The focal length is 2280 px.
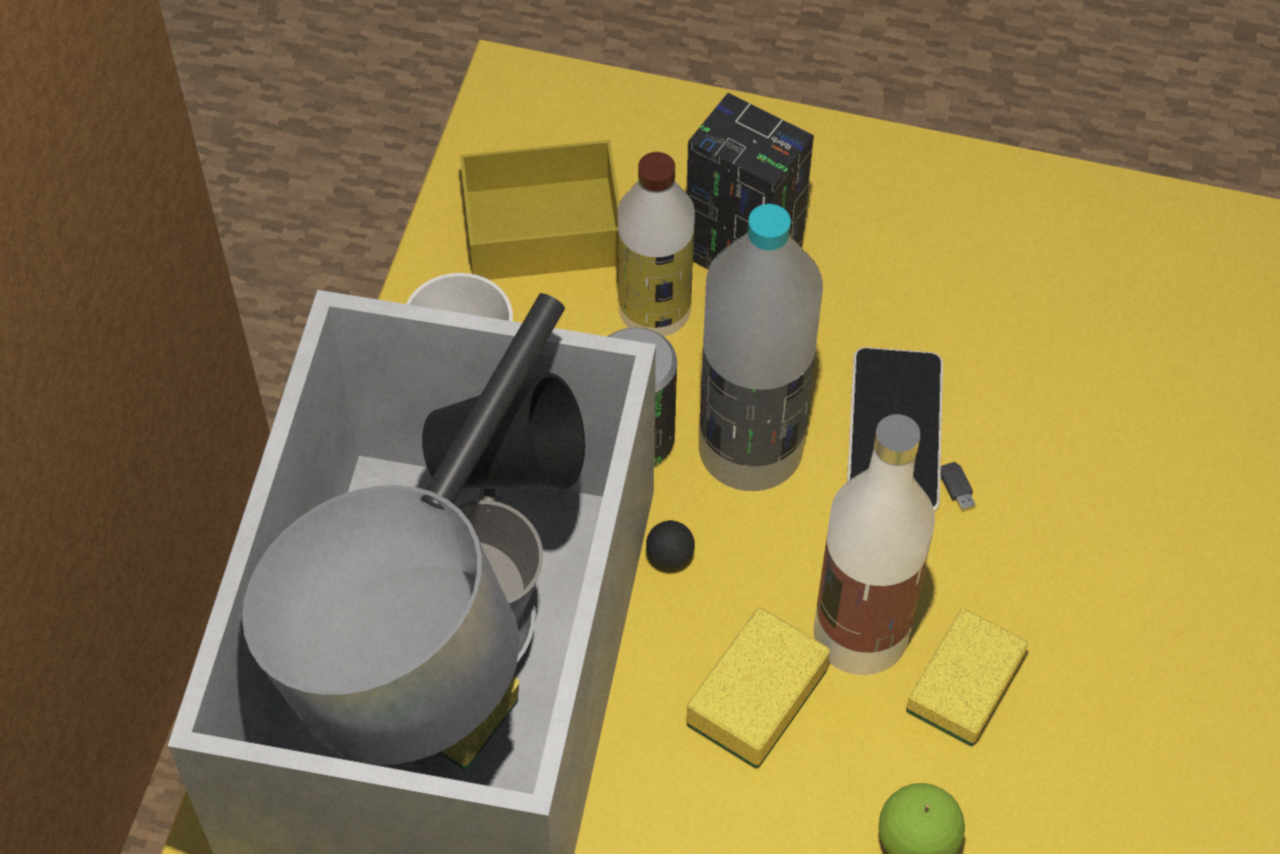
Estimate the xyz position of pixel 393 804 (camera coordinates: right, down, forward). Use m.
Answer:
(-0.166, 0.254, 1.531)

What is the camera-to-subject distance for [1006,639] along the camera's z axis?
5.831 feet

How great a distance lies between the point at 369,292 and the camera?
3.123m

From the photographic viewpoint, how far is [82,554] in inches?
92.76

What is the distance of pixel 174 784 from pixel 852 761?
123.5 cm

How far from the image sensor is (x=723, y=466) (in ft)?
6.106

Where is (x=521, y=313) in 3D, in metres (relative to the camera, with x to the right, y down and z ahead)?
(-0.103, -0.098, 1.974)

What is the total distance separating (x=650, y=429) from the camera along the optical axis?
5.771 feet

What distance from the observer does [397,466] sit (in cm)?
188.8

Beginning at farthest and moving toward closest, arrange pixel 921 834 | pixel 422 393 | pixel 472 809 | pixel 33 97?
pixel 33 97 → pixel 422 393 → pixel 921 834 → pixel 472 809

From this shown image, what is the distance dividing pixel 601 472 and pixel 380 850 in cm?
38.1

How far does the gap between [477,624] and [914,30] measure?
2067mm

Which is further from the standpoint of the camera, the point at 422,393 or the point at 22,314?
the point at 22,314

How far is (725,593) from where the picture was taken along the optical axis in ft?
6.003

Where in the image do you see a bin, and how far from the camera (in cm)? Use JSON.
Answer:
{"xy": [541, 209], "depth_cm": 203.0}

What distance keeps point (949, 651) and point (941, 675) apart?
0.022 m

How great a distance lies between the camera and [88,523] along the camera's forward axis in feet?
7.722
